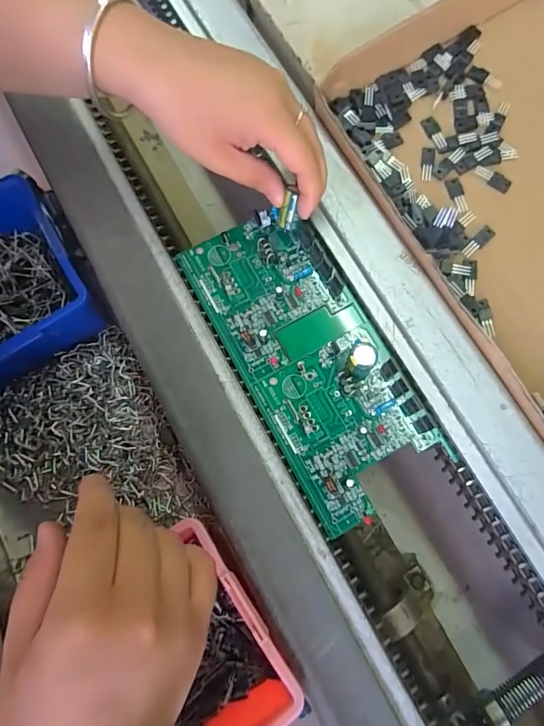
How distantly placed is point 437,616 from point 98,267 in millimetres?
371

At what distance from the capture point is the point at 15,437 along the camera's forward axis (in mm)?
319

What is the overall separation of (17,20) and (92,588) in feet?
0.927

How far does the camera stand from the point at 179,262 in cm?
30.6

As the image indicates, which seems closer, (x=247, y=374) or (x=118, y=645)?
(x=118, y=645)

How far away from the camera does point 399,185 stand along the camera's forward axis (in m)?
0.295

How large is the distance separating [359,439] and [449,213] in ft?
0.576

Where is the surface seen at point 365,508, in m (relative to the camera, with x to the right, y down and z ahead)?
(0.061, 0.091, 0.249)

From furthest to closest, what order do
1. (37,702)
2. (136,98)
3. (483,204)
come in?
(483,204) → (136,98) → (37,702)

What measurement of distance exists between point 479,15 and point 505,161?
0.407 feet

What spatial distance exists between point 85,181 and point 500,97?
0.321m

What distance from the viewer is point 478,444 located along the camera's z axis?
24.1cm

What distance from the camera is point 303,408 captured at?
0.268 metres

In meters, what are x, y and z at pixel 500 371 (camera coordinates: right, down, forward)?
(0.148, 0.006, 0.245)

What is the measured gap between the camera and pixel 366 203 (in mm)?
287

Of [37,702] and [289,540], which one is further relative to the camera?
[289,540]

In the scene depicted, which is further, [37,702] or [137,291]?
[137,291]

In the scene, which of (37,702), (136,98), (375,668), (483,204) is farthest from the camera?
(483,204)

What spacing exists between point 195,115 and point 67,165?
14.1 centimetres

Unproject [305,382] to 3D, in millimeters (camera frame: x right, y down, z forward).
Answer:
(26, 14, 272)

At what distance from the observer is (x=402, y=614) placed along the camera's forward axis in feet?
0.913

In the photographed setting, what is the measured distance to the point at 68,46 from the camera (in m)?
0.241

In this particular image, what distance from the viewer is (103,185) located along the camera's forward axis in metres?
0.320
